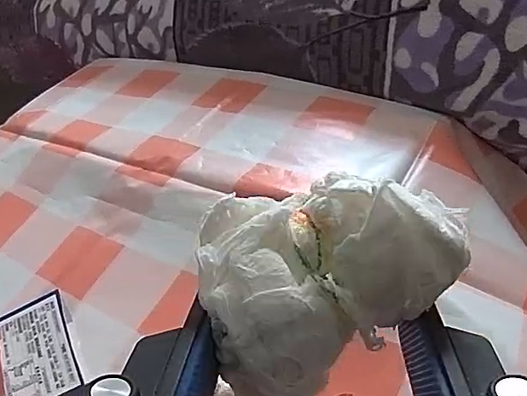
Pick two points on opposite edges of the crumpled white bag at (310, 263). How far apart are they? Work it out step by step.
Actual size ≈ 3.8 cm
Edge pixels: (248, 197), (375, 332)
Size in the image = √((375 - 248)² + (332 - 197)²) = 185 px
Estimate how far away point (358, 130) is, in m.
0.445
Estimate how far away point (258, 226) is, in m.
0.105
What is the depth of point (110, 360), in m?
0.299
